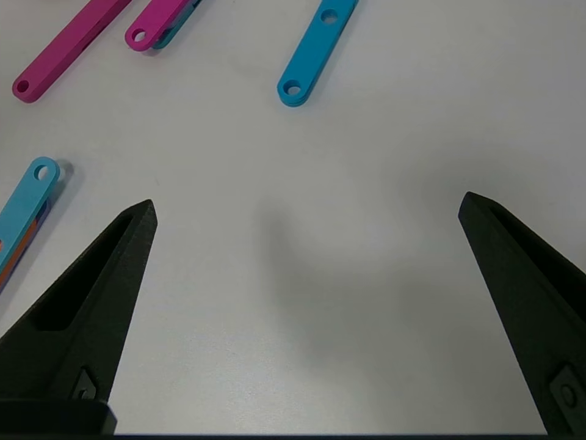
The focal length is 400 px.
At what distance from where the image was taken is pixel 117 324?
9.2cm

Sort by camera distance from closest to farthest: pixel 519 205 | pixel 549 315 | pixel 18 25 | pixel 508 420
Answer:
pixel 549 315, pixel 508 420, pixel 519 205, pixel 18 25

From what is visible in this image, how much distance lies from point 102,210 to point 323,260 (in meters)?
0.133

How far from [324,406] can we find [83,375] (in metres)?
0.139

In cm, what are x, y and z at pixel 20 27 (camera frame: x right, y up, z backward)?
(-19.5, 13.7, -27.6)

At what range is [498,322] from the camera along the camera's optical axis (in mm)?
188

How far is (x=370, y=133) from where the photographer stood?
0.220 meters

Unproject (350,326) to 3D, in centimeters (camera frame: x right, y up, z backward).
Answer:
(2.8, -5.2, -19.6)

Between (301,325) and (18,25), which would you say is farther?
(18,25)

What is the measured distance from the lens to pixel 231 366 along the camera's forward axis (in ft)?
0.649

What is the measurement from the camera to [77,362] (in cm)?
7.3

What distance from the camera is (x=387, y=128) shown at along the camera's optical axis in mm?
219

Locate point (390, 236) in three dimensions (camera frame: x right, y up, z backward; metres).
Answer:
(0.049, -0.008, -0.205)

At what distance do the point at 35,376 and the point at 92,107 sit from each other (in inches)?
8.89

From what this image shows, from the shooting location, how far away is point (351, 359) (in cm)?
19.2

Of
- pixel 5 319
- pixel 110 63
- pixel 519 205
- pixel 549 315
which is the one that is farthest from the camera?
pixel 110 63

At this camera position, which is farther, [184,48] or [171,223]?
[184,48]

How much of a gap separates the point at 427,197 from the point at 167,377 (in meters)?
0.163

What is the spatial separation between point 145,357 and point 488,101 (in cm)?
22.7

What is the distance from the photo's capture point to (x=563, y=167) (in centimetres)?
20.2

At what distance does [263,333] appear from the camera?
20.0 cm

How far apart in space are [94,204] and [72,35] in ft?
0.389

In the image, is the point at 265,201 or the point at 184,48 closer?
the point at 265,201
